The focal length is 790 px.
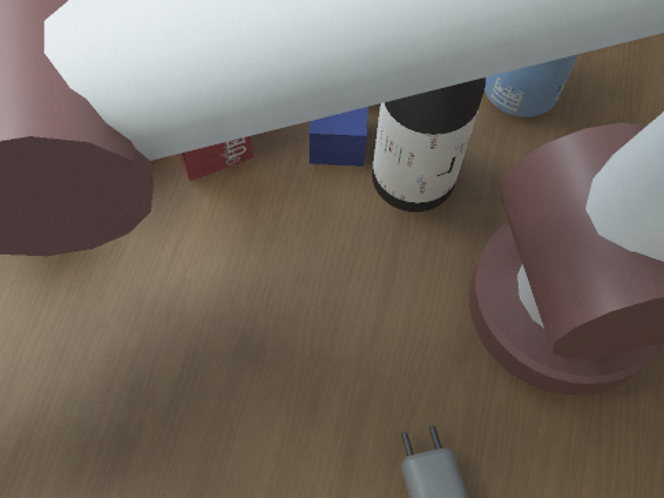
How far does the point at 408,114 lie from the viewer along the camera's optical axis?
0.515m

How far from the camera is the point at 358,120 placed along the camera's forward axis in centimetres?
60.6

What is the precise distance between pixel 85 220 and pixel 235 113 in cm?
9.5

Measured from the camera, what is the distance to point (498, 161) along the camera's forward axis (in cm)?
64.3

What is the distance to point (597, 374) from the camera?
532 millimetres

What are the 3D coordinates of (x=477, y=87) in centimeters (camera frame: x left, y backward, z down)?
(-9.2, -51.3, -10.3)

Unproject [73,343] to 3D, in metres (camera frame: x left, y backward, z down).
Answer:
(0.189, -0.567, 0.069)

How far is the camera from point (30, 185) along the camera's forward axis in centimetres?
32.0

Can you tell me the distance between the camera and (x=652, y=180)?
418 mm

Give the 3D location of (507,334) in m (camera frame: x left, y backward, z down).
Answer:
(-0.116, -0.542, 0.057)

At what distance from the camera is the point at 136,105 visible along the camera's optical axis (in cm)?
31.0

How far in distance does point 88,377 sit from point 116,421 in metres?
0.039

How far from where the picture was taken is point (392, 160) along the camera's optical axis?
0.571 m

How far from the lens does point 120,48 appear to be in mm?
304
